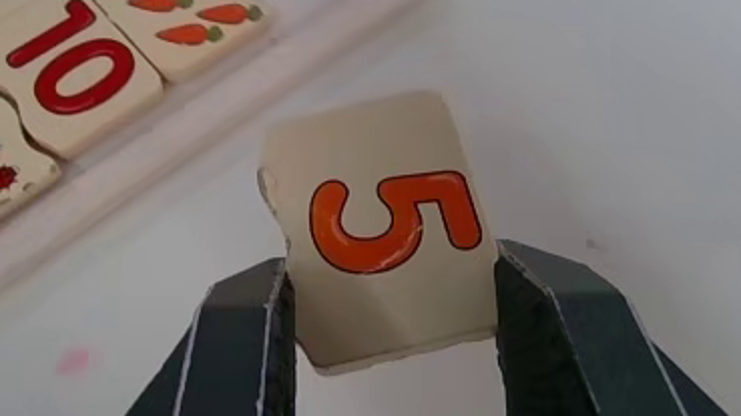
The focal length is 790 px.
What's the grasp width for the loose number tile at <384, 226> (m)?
0.025 metres
